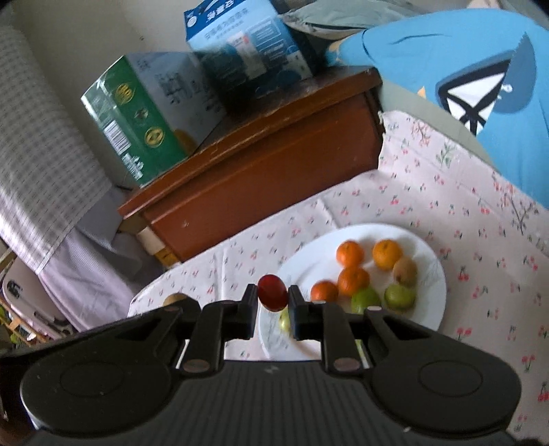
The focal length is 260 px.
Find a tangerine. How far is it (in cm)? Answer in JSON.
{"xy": [353, 279], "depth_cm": 24.0}
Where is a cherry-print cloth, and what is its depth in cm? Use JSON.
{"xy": [489, 233], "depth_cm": 19.3}
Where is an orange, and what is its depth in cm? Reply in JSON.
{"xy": [387, 251], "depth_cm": 24.1}
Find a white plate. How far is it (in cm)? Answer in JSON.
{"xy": [315, 263], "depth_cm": 31.2}
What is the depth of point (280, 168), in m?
0.40
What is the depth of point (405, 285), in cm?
21.4
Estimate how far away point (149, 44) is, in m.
0.55
